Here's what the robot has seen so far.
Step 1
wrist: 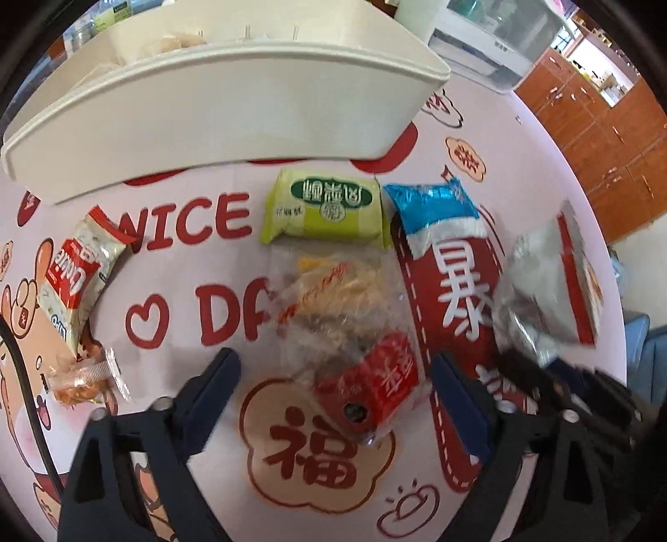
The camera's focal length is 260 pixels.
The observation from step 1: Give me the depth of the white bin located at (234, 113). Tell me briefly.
Close to 10.4 centimetres.
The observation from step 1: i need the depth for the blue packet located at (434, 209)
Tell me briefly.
I'd say 14.2 centimetres.
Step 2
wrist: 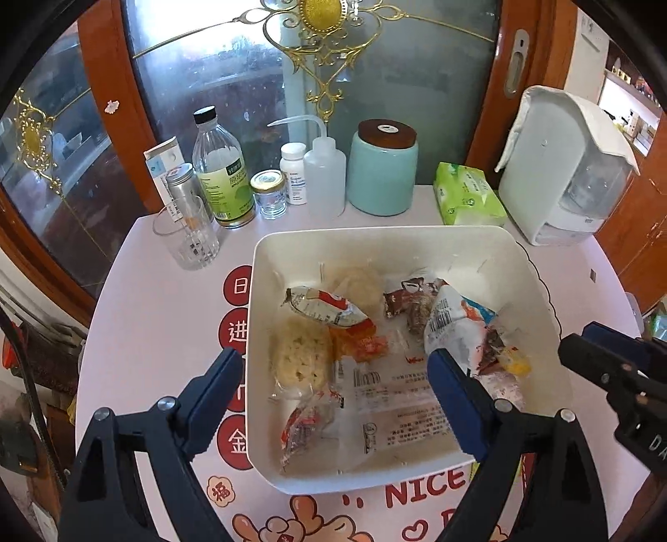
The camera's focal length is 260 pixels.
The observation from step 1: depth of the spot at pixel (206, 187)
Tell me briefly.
The spot at pixel (206, 187) sits about 13.8 centimetres away.
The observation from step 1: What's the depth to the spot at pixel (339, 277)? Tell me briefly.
It's about 11.1 centimetres away.
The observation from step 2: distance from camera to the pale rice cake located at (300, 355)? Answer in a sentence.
The pale rice cake located at (300, 355) sits about 24.4 centimetres away.
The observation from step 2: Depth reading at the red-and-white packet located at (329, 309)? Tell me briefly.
Around 21.9 centimetres.
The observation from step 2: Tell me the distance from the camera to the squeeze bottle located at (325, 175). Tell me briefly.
Maybe 33.7 centimetres.
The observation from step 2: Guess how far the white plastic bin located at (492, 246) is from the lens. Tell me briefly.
Around 29.3 centimetres.
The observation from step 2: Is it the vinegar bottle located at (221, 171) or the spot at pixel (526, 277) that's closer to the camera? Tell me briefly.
Looks like the spot at pixel (526, 277).
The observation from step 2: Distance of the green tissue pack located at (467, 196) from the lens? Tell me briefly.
It's roughly 34.3 centimetres from the lens.
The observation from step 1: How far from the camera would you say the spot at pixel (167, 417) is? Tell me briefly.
Roughly 6.1 centimetres.
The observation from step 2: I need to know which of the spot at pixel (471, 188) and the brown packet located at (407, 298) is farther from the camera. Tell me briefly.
The spot at pixel (471, 188) sits farther back.
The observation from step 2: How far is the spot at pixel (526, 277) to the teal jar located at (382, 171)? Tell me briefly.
Around 23.7 centimetres, point to point.
